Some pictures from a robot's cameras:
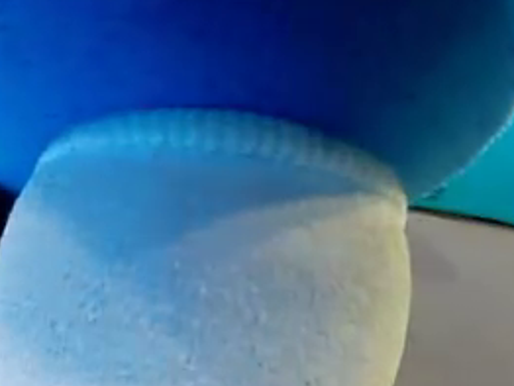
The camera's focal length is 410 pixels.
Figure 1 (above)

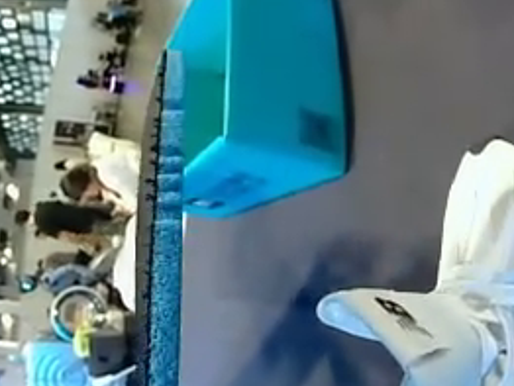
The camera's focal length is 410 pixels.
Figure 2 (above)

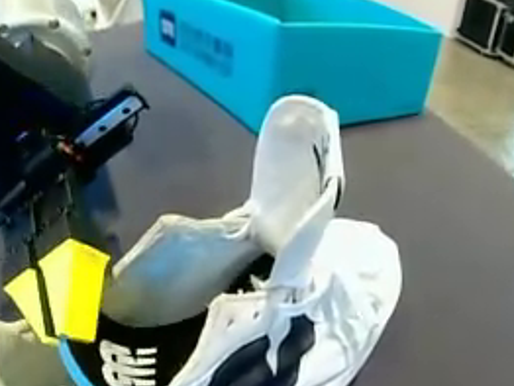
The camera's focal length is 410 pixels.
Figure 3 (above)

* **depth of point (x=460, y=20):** 445 centimetres
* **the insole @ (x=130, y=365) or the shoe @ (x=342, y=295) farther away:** The shoe
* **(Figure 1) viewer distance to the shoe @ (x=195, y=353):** 5 centimetres
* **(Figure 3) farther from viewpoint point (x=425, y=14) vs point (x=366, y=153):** Point (x=425, y=14)
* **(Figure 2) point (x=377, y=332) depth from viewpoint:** 14 centimetres
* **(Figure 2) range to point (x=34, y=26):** 647 centimetres
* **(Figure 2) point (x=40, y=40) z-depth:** 665 centimetres
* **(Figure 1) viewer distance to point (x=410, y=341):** 21 centimetres
